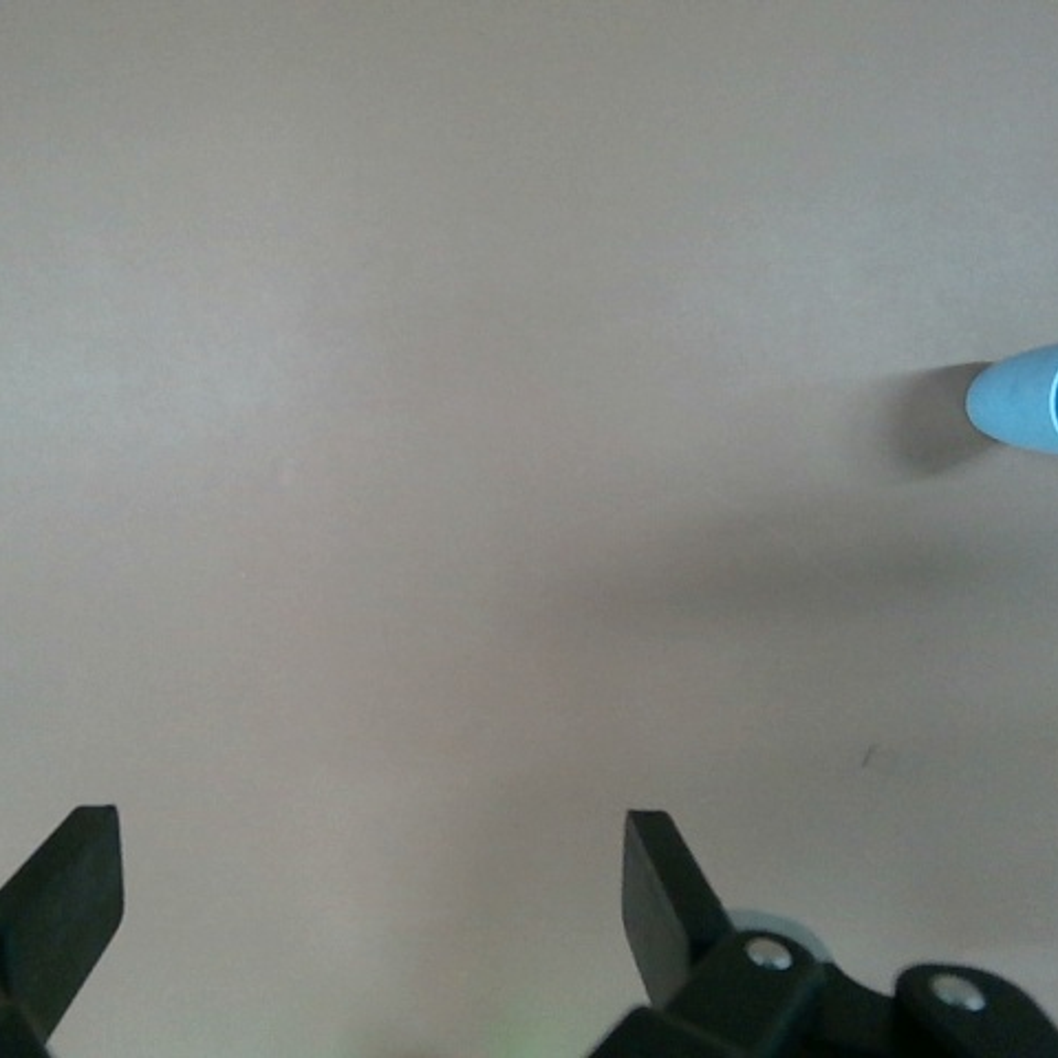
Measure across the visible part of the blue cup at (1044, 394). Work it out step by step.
Physical size: about 6.4 cm
Opposite edges: (1044, 347), (1044, 450)
Apparent size = 450 - 347 = 103 px
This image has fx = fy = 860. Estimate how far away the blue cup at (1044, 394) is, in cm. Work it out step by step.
Depth = focal length * physical size / apparent size = 860 * 6.4 / 103 = 53.4 cm
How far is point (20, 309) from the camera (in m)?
0.603
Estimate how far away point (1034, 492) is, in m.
0.619
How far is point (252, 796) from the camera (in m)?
0.656
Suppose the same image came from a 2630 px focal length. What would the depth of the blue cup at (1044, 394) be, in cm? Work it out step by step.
Depth = focal length * physical size / apparent size = 2630 * 6.4 / 103 = 163.4 cm
